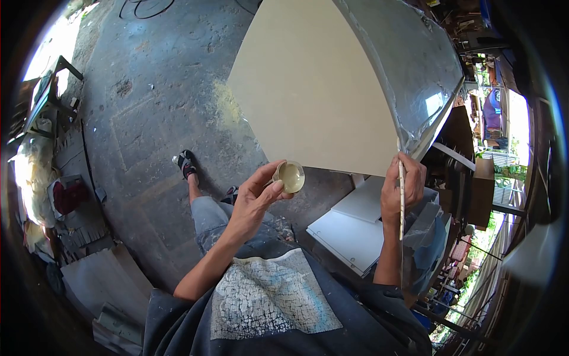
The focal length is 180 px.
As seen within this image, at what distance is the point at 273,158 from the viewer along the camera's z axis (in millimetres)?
1385

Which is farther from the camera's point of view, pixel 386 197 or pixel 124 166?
pixel 124 166

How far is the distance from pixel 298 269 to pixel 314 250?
1.379 meters

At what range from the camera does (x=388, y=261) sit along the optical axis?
30.9 cm

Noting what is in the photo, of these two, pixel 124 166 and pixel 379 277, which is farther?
pixel 124 166

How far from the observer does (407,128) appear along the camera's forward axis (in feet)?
1.090

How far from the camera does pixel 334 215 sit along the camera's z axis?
1.556 m

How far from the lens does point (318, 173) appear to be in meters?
1.559

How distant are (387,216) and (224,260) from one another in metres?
0.312

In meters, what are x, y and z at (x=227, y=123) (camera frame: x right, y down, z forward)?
(-0.411, -0.406, 1.204)

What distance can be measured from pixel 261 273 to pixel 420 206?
4.919 ft

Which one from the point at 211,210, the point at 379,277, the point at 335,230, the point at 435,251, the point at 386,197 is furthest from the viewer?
the point at 335,230

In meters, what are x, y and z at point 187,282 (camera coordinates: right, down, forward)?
(-0.192, 0.199, 0.278)

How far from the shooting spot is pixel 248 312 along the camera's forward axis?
20.9 cm

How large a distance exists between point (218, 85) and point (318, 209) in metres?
1.329

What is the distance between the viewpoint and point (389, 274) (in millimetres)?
312

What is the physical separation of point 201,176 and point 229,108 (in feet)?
1.704

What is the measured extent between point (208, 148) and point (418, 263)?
1586 millimetres

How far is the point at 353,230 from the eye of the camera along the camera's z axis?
4.460 feet

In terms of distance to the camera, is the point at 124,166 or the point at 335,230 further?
the point at 335,230

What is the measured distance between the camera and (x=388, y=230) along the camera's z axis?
0.299 meters

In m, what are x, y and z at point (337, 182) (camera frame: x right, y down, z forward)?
(0.479, 0.015, 1.616)

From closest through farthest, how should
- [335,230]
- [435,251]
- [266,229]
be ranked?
[266,229]
[435,251]
[335,230]
